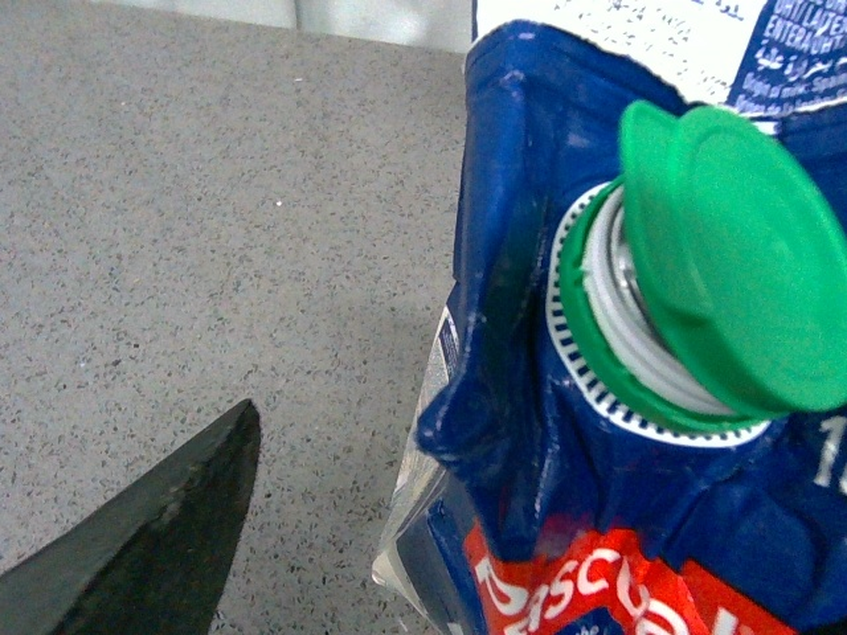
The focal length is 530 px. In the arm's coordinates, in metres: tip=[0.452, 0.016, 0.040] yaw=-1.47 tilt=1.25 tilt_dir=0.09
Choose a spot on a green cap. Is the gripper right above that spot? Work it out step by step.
Green cap: at (736, 238)
Where the gripper would land: (476, 422)
Gap right in the image ≈ 0.016 m
Gap up in the image ≈ -0.016 m (measured parallel to the ground, though from here the point appears above the landing spot)
Image right, in the arm's axes = (cos(yaw), sin(yaw)) = (cos(-1.47), sin(-1.47)) = (0.101, -0.995)
Image up, in the arm's axes = (-sin(yaw), cos(yaw)) = (0.995, 0.101)
Move = gap right · image right + gap up · image up = 0.016 · (0.101, -0.995) + (-0.016) · (0.995, 0.101) = (-0.014, -0.018) m
New position = tip + move = (0.452, 0.016) + (-0.014, -0.018) = (0.438, -0.002) m
Length of the move = √((-0.014)² + (-0.018)²) = 0.023 m
Lined up (within 0.02 m)? 0.023 ≥ 0.02, so no
